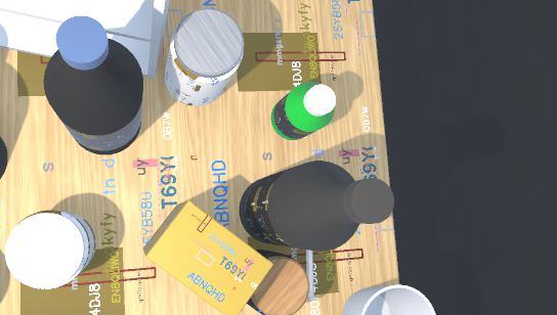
**Question:** Verify: the jar @ (281, 287) has smaller depth from the camera than the bottle @ (312, 207).
**Answer:** Nope

**Question:** For the log: distance between the bottle @ (312, 207) and the jar @ (281, 287)? Round it.
**Answer:** 14 cm

**Question:** please estimate depth for the spot at (335, 8)
Round it.
**Answer:** 73 cm

**Question:** Estimate the distance that separates the spot at (55, 223) and the spot at (399, 228). Round it.
**Answer:** 81 cm

**Question:** camera to the spot at (419, 151) distance pls
Round it.
**Answer:** 109 cm

**Question:** Checking: how far is the spot at (67, 208) from my camera right now? Round it.
**Answer:** 63 cm

**Question:** I want the one farther from the camera, the spot at (65, 204) or the spot at (55, 223).
**Answer:** The spot at (65, 204)

**Question:** What's the depth to the spot at (399, 228)? Round it.
**Answer:** 119 cm

